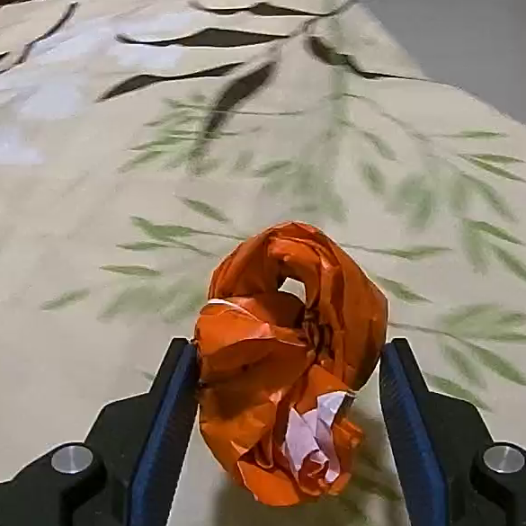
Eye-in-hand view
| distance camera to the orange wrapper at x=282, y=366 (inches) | 4.0 |
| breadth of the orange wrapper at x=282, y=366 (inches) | 1.4 |
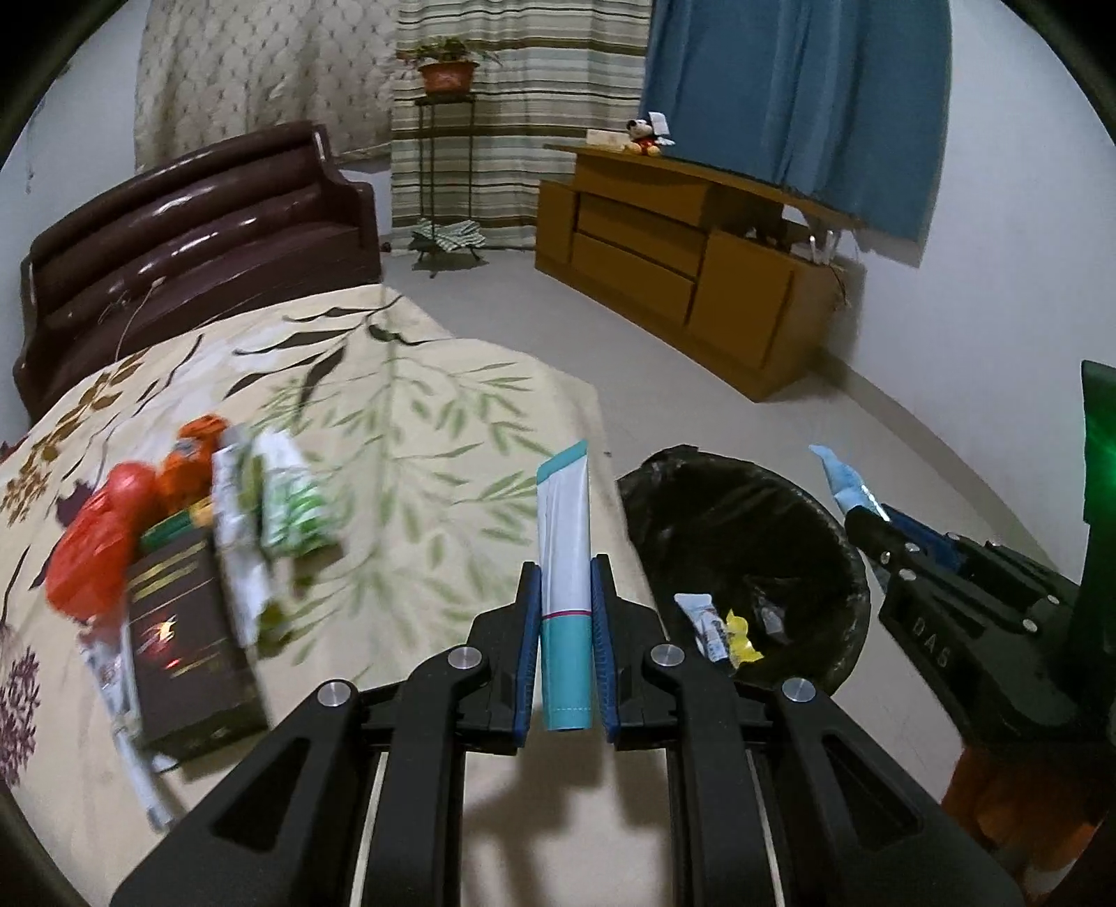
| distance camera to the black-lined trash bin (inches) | 15.3 |
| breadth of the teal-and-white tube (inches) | 0.5 |
